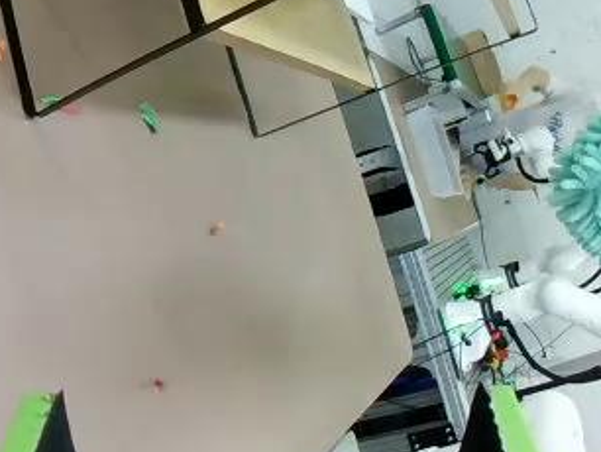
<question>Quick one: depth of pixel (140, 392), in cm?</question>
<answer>54.4 centimetres.</answer>
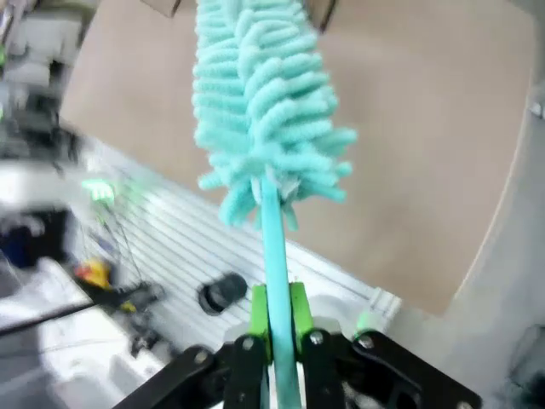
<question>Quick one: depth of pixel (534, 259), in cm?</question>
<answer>100.6 centimetres.</answer>
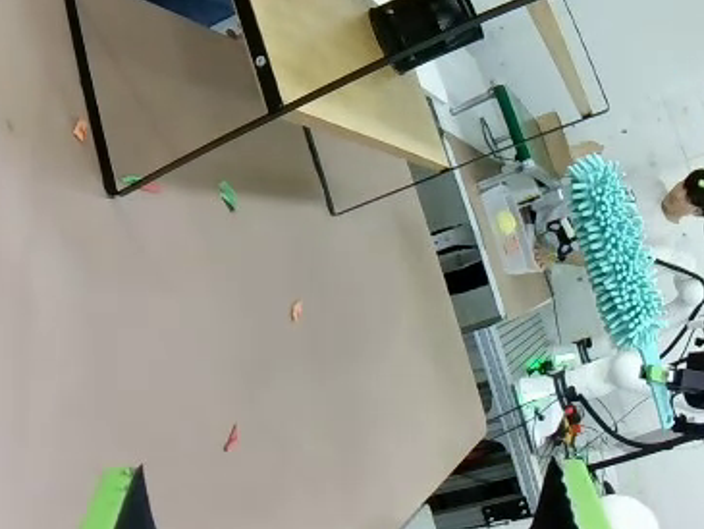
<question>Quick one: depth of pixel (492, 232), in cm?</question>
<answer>293.6 centimetres.</answer>
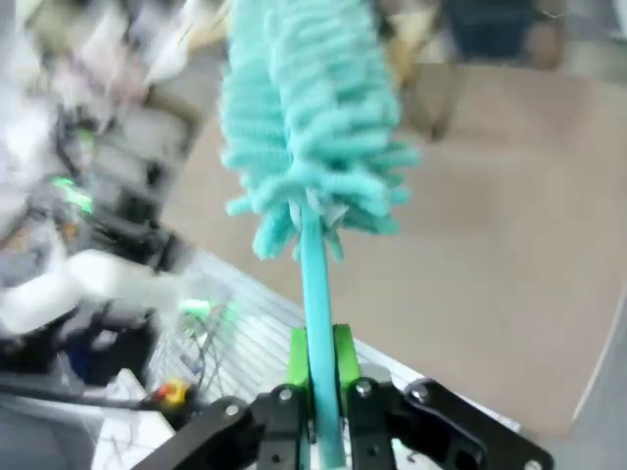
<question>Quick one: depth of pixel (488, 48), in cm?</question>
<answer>59.6 centimetres.</answer>
